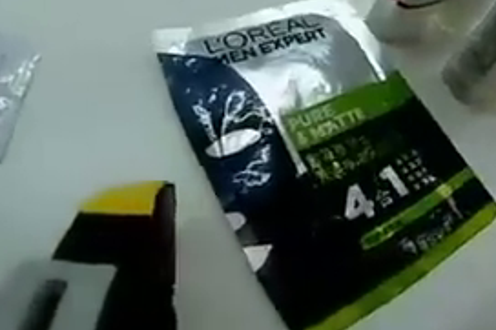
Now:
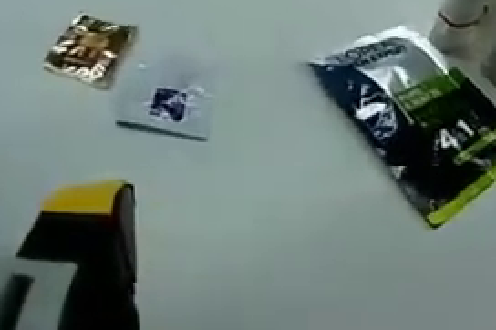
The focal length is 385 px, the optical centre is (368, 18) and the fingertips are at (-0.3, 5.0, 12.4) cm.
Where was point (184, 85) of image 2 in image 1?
out of view
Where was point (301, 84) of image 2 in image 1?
[147, 87]
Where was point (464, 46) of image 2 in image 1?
[418, 35]
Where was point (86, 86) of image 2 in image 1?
out of view
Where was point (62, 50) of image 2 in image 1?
out of view
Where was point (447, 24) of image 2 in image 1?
[394, 2]
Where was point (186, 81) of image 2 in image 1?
out of view
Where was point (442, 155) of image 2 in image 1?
[328, 232]
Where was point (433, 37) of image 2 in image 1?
[371, 17]
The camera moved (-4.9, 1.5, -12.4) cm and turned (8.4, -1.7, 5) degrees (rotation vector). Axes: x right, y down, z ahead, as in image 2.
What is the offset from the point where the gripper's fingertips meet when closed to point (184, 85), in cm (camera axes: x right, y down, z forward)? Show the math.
Match in image 1: out of view, so can't triangulate
Estimated depth ≈ 24.2 cm
Right of the camera ≈ -12.7 cm
Down from the camera ≈ 4.6 cm
From the fingertips = (right, down, depth) - fingertips = (-12.7, 4.6, 24.2) - (-0.3, 5.0, 12.4) = (-12.4, -0.4, 11.8) cm
Would closing now pinch that exact spot? no
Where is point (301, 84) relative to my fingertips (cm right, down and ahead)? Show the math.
Match in image 1: (147, 87)
Lens distortion: too large to triangulate
Estimated depth ≈ 27.6 cm
Right of the camera ≈ -4.9 cm
Down from the camera ≈ 4.9 cm
From the fingertips = (right, down, depth) - fingertips = (-4.9, 4.9, 27.6) - (-0.3, 5.0, 12.4) = (-4.6, -0.1, 15.2) cm
Would closing now pinch that exact spot? no
